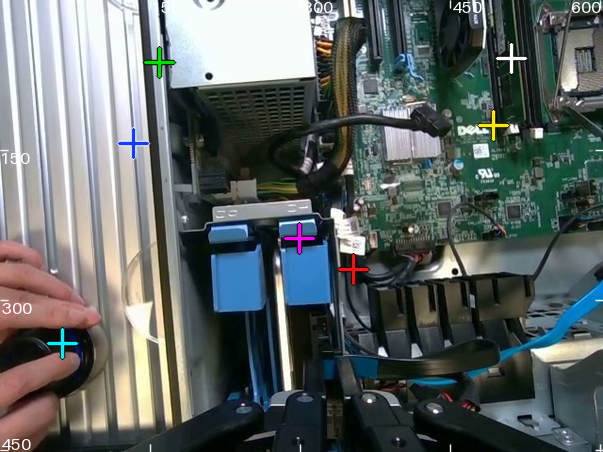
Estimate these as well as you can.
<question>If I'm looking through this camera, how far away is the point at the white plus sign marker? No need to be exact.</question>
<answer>It's about 29 centimeters away.</answer>
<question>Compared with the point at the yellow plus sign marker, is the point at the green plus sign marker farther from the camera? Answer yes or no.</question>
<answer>No</answer>
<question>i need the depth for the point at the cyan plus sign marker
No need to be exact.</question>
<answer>About 28 centimeters from the camera.</answer>
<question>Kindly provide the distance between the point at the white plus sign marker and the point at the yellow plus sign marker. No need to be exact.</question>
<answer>I'd say 5 centimeters.</answer>
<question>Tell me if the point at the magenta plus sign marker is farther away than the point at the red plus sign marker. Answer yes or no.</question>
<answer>No</answer>
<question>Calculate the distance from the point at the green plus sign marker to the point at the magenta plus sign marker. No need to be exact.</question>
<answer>10 centimeters</answer>
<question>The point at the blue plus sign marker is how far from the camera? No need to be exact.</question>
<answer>The point at the blue plus sign marker sits about 33 centimeters away.</answer>
